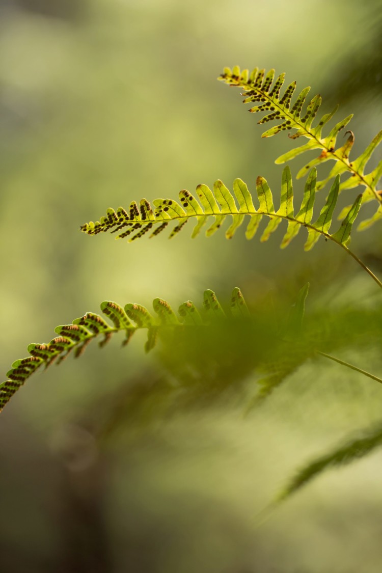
Estimate depth: the fern leaflet at (229, 207). Report lengths in meters. Round it.
Answer:
0.37 metres.
How much distance lies between the fern leaflet at (229, 207) and the point at (214, 335), point to point, in meters? Round it.
Answer:
0.10 metres.
The point at (130, 218) is how far from the point at (159, 332), in meters? Round it.
Answer:
0.07 metres.
Now determine: the point at (214, 335) or the point at (158, 323), which is farther from the camera?
Answer:
The point at (158, 323).
depth of the point at (130, 218)
Report lengths in meters. Round it.
Answer:
0.36 metres.
